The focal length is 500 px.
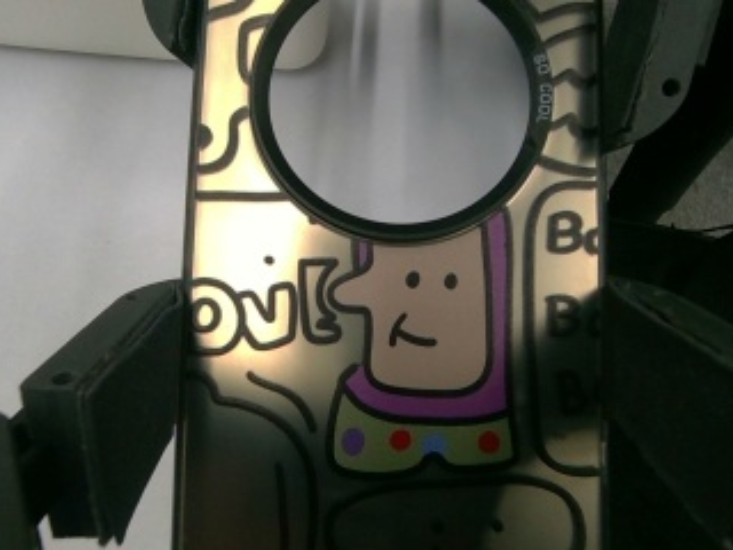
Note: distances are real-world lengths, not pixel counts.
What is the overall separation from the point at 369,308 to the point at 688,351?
0.147ft

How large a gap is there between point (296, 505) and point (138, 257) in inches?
6.03

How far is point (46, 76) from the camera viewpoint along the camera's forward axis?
0.780ft

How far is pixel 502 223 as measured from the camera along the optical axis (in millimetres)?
86

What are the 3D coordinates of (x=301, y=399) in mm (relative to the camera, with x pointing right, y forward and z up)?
(-11, 82, -21)

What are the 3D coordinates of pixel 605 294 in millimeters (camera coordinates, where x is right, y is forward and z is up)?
(40, 85, -3)

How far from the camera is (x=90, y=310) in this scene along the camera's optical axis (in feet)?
0.618

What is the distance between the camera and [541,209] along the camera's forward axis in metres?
0.087

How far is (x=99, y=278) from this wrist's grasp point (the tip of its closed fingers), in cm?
13.7

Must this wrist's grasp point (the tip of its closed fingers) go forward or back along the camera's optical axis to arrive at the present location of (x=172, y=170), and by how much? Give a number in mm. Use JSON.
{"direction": "forward", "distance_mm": 108}

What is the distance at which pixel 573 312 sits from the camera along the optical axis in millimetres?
86

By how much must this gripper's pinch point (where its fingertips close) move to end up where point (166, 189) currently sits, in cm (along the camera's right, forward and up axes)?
(-9.2, 10.3, 4.6)

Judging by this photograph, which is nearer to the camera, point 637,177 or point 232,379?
point 232,379

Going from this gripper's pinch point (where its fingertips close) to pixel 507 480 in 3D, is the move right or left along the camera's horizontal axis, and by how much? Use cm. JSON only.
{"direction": "right", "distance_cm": 2.0}

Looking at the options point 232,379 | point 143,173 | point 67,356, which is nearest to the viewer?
point 67,356

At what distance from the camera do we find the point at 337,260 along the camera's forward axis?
0.084 meters

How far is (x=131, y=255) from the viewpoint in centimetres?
20.1

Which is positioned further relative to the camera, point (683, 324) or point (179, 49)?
point (179, 49)

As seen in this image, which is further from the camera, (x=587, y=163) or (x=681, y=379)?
(x=587, y=163)

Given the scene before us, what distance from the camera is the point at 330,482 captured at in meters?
0.081

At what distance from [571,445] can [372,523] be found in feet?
0.115

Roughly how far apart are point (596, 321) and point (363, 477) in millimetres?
47

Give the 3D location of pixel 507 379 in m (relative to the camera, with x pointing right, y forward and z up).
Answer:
(0.023, 0.084, -0.017)

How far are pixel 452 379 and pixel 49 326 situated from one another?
169 millimetres

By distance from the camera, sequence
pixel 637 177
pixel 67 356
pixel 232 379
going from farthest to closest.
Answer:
1. pixel 637 177
2. pixel 232 379
3. pixel 67 356

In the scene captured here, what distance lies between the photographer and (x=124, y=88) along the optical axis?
0.240 metres

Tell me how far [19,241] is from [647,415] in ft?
0.739
